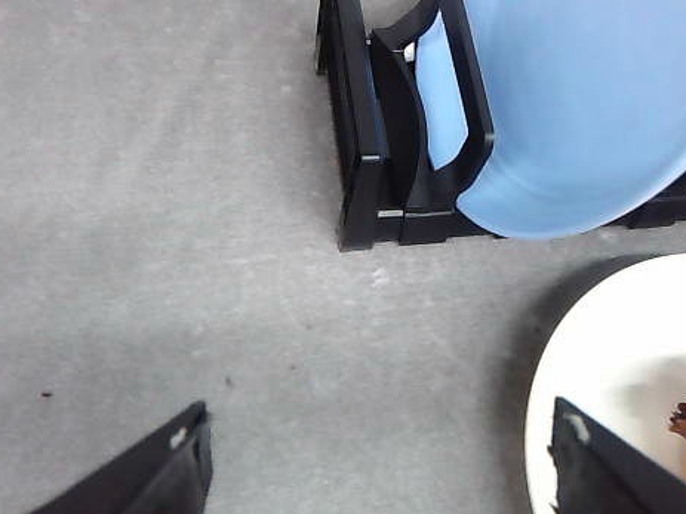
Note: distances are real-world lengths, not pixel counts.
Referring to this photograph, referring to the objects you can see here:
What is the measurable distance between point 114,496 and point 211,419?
20.4 cm

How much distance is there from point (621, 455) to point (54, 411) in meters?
0.25

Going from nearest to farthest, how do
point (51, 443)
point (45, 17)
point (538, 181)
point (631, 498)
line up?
point (631, 498), point (51, 443), point (538, 181), point (45, 17)

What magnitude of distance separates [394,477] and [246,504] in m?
0.06

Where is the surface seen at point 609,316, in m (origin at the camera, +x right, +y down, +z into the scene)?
(0.126, 0.028, 0.313)

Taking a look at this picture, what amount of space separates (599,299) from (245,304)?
16.5cm

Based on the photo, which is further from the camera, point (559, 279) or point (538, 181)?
point (559, 279)

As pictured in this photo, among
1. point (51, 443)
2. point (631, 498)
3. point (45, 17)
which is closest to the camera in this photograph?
point (631, 498)

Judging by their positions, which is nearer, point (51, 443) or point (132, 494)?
point (132, 494)

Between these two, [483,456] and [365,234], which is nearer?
[483,456]

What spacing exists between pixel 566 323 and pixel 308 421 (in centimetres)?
12.3

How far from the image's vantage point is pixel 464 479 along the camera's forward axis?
291 mm

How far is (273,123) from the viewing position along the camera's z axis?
36.0 centimetres

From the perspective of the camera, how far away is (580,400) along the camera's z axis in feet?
1.00

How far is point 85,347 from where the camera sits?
29.9cm

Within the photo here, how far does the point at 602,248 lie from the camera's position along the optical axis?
0.35 metres

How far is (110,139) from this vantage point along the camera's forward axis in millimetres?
345

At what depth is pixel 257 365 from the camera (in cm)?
30.4

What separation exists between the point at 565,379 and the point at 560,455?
0.647 ft

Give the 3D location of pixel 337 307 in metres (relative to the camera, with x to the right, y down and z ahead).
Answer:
(-0.003, 0.024, 0.319)

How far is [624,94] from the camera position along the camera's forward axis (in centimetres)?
26.3

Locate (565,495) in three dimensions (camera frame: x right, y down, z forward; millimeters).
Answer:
(38, 41, 113)

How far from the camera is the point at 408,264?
1.093 ft
